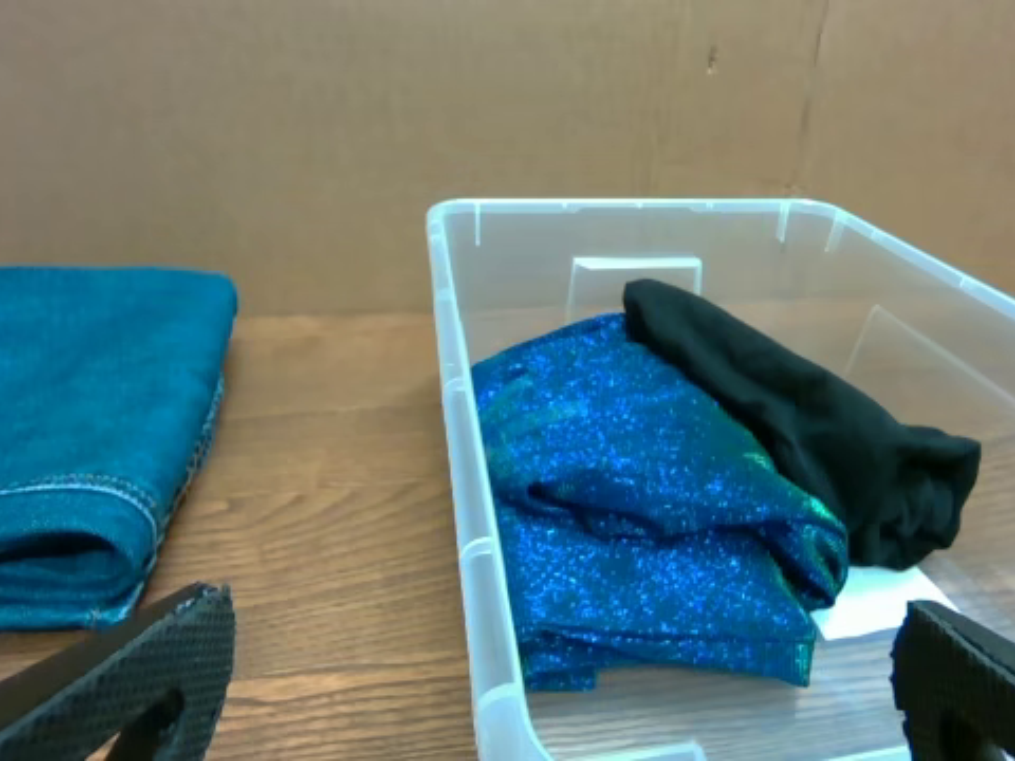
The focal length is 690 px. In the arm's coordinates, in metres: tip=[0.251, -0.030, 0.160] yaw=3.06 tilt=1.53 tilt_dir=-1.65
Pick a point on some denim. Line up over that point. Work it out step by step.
Denim: pixel (53, 381)
Spot straight below the gripper: below the image
Error right in the image ≈ -0.271 m
Error up in the image ≈ 0.257 m
Image right, in the arm's axes = (cos(yaw), sin(yaw)) = (cos(3.06), sin(3.06)) = (-0.997, 0.082)
Image up, in the arm's axes = (-sin(yaw), cos(yaw)) = (-0.082, -0.997)
Move = error right × image right + error up × image up = -0.271 × (-0.997, 0.082) + 0.257 × (-0.082, -0.997) = (0.249, -0.278) m
Goal = tip + move = (0.251, -0.030) + (0.249, -0.278) = (0.500, -0.308) m
Distance to move = √(0.249² + (-0.278)²) = 0.373 m
Lined up before the move (within 0.02 m)? 0.373 ≥ 0.02, so no
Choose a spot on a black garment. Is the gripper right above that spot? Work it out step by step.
Black garment: pixel (889, 472)
Spot straight below the gripper: below the image
Error right in the image ≈ 0.152 m
Error up in the image ≈ 0.182 m
Image right, in the arm's axes = (cos(yaw), sin(yaw)) = (cos(3.06), sin(3.06)) = (-0.997, 0.082)
Image up, in the arm's axes = (-sin(yaw), cos(yaw)) = (-0.082, -0.997)
Move = error right × image right + error up × image up = 0.152 × (-0.997, 0.082) + 0.182 × (-0.082, -0.997) = (-0.166, -0.169) m
Goal = tip + move = (0.251, -0.030) + (-0.166, -0.169) = (0.085, -0.199) m
Distance to move = √((-0.166)² + (-0.169)²) = 0.237 m
Lined up (within 0.02 m)? 0.237 ≥ 0.02, so no
